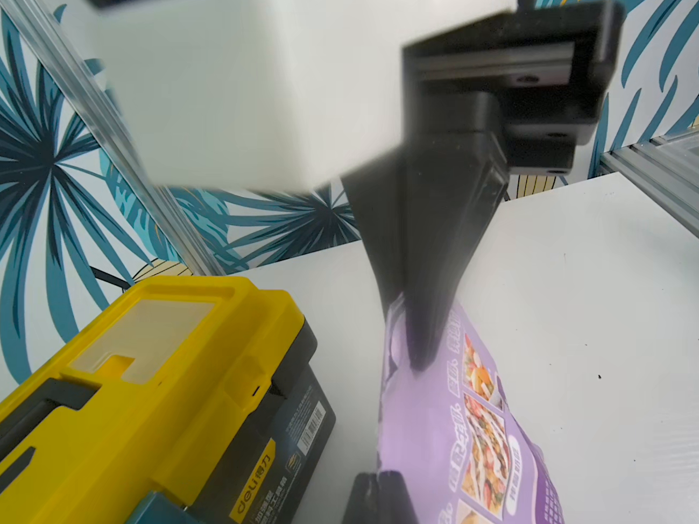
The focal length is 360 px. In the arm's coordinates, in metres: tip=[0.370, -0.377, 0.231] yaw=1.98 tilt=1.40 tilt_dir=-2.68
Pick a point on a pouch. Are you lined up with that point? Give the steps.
Pouch: pixel (477, 463)
Spot straight below the gripper: below the picture
Gap right in the picture ≈ 0.025 m
Gap up in the picture ≈ 0.028 m
Picture right, in the arm's axes = (cos(yaw), sin(yaw)) = (cos(1.98), sin(1.98)) = (-0.398, 0.917)
Picture up, in the arm's axes = (-sin(yaw), cos(yaw)) = (-0.917, -0.398)
Move = gap right · picture right + gap up · picture up = 0.025 · (-0.398, 0.917) + 0.028 · (-0.917, -0.398) = (-0.036, 0.012) m
Target = tip + move = (0.370, -0.377) + (-0.036, 0.012) = (0.334, -0.365) m
Length of the move = √((-0.036)² + 0.012²) = 0.038 m
Lined up (within 0.02 m)? 0.038 ≥ 0.02, so no
